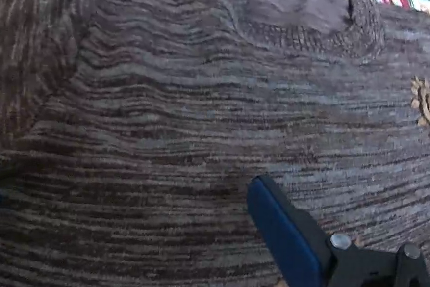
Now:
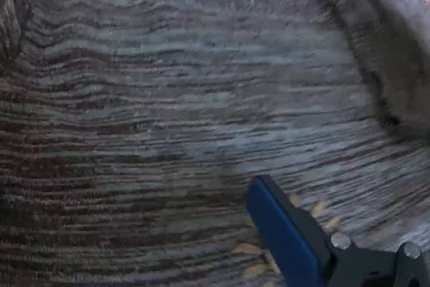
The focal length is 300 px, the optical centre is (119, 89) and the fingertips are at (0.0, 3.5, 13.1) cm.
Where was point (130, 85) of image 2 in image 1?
[185, 117]
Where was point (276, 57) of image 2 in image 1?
[323, 97]
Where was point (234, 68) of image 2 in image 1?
[285, 106]
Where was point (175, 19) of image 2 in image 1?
[230, 52]
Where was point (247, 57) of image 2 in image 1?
[297, 96]
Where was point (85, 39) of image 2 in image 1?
[142, 65]
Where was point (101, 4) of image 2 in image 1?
[158, 29]
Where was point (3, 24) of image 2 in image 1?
[59, 40]
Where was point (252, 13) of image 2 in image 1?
[302, 51]
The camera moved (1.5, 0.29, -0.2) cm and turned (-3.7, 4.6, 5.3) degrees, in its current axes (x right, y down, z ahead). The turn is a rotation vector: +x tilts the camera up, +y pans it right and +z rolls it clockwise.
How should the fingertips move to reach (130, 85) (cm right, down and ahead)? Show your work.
In image 1: (185, 117)
Lens distortion: small
With the camera's turn undone = (185, 117) rotated by (3.7, -4.6, -5.3) degrees = (161, 92)
Shift in x = 161 - 130 = 31 px
Pixels from centre = 161 - 119 = 42 px
Depth = (focal length × move right - pixels from centre × move ahead) / shift = (300 × 1.5 - 42 × (-0.2)) / 31 = (450 - (-8.4)) / 31 = 458.4 / 31 = 14.8 cm
Right of the camera = (x - centre x) × depth / focal length = (130 - 119) × 14.8 / 300 = 0.5 cm
Down from the camera = (y - centre y) × depth / focal length = (85 - 89) × 14.8 / 300 = -0.2 cm
Offset = (right, down, depth) - fingertips = (0.5, -0.2, 14.8) - (0.0, 3.5, 13.1) = (0.5, -3.7, 1.7) cm
Between the fingers? no
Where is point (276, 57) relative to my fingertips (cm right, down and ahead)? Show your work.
In image 1: (323, 97)
Lens distortion: too large to triangulate
Estimated depth ≈ 15.1 cm
Right of the camera ≈ 8.8 cm
Down from the camera ≈ -1.8 cm
Offset = (right, down, depth) - fingertips = (8.8, -1.8, 15.1) - (0.0, 3.5, 13.1) = (8.8, -5.3, 2.0) cm
Between the fingers? no
